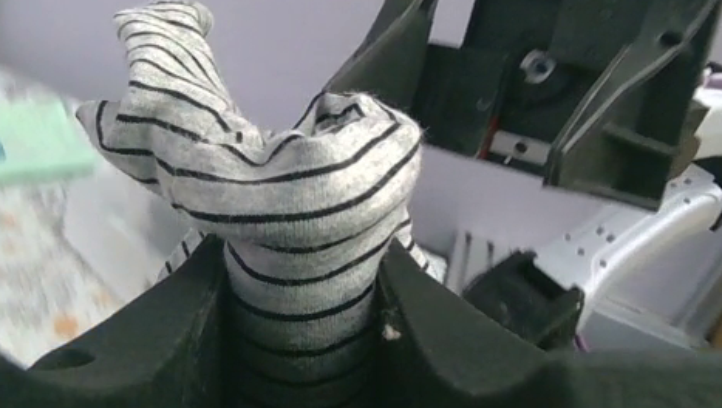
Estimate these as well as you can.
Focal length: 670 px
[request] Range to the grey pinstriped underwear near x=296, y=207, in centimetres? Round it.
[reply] 10 cm
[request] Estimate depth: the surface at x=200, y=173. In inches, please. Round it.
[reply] 4 in
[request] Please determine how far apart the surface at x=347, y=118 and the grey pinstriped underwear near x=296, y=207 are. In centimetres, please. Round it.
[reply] 2 cm
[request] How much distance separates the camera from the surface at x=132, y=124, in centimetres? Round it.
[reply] 11 cm
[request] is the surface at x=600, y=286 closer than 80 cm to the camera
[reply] yes
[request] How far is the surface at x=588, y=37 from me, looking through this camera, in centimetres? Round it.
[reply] 28 cm
